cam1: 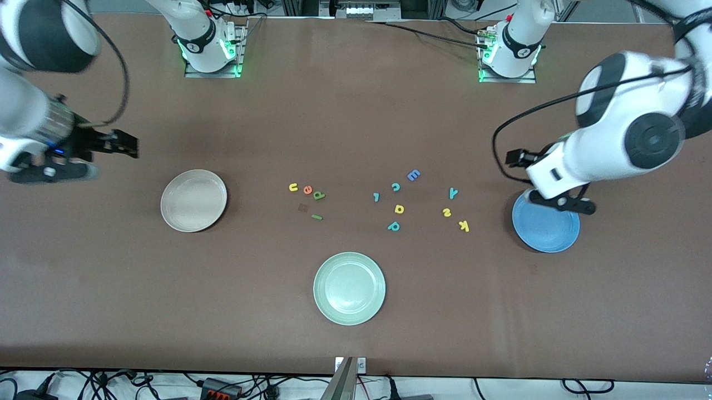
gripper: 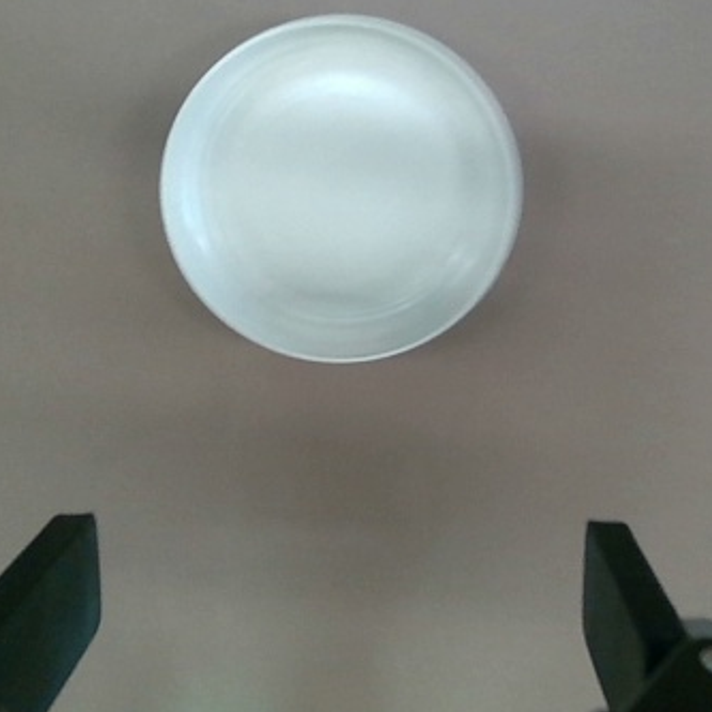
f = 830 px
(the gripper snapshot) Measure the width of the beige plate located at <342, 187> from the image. About 201mm, judging by the image.
